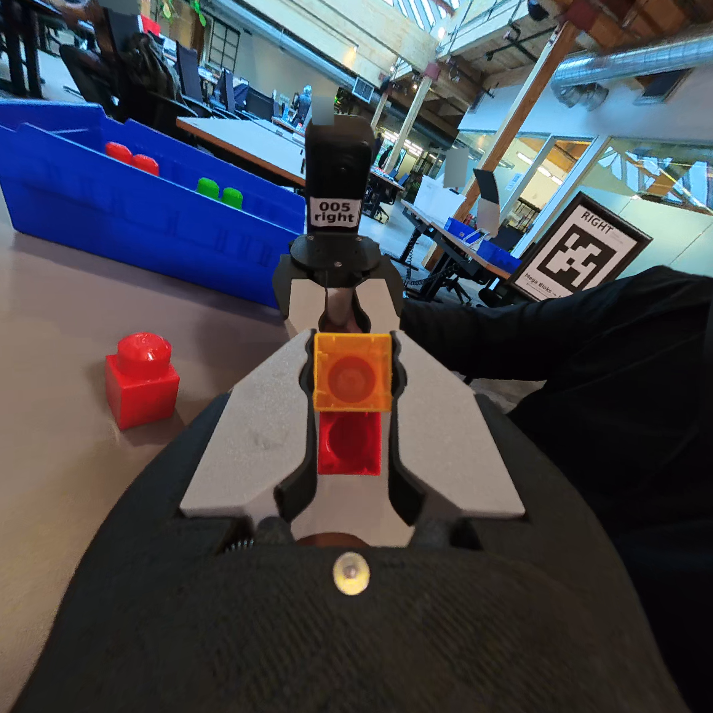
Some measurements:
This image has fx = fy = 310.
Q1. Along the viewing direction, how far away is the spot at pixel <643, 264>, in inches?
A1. 133.2 inches from the camera.

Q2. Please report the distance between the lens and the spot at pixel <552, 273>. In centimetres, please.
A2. It's 94.5 centimetres away.

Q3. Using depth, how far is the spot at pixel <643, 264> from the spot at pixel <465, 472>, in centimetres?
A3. That's roughly 465.6 centimetres.

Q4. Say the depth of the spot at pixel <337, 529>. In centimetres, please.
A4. Around 20.4 centimetres.

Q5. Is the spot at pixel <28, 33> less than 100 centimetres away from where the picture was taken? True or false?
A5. false

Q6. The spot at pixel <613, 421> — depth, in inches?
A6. 13.0 inches or so.

